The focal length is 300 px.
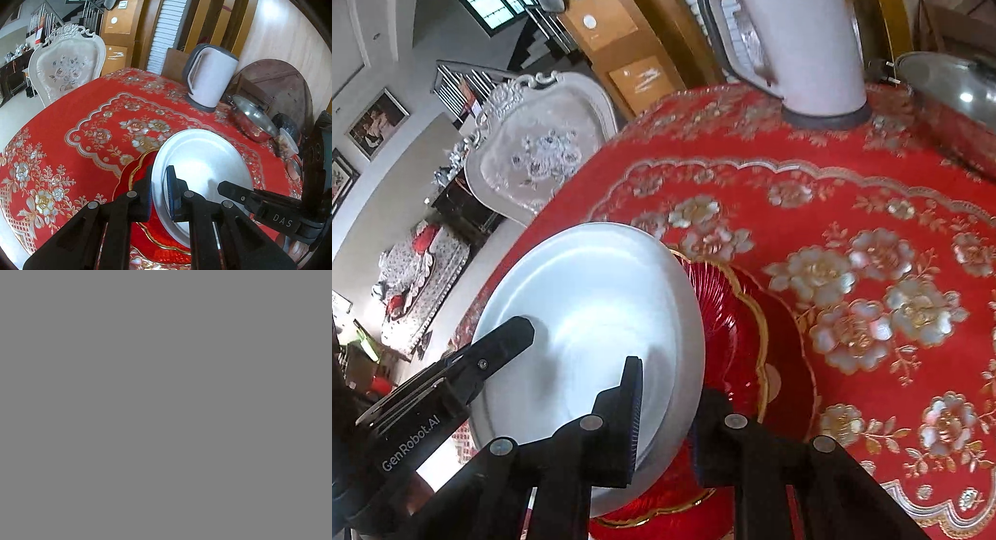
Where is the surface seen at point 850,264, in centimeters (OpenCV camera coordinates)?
(15.2, -0.7, 20.7)

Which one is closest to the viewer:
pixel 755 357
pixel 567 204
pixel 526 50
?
pixel 755 357

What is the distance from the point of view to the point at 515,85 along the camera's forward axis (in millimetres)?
659

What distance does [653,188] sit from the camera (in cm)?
39.6

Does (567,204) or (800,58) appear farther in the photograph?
(567,204)

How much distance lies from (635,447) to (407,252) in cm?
415.6

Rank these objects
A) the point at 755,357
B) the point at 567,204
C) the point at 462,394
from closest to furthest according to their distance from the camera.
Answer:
the point at 462,394, the point at 755,357, the point at 567,204

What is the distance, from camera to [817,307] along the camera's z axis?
201 millimetres

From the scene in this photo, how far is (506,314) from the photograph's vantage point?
0.481 ft

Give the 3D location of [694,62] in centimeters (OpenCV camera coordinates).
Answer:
(11.9, -78.4, 91.3)

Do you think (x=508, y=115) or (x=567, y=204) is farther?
(x=508, y=115)

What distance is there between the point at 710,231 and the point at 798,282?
0.110 meters

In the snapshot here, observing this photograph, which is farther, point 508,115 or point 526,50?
point 526,50

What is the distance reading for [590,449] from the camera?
6.5 centimetres

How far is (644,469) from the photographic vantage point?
7.5cm

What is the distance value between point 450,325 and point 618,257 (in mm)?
2985

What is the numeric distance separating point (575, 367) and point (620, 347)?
0.103 ft

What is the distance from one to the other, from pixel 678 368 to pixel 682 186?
1.024 ft

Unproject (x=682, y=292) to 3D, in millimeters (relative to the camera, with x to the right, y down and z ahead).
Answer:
(7, 8, 105)

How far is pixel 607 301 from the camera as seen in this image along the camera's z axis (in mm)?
141

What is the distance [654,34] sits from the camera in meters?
0.798

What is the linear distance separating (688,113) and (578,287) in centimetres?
49.4

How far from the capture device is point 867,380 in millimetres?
152
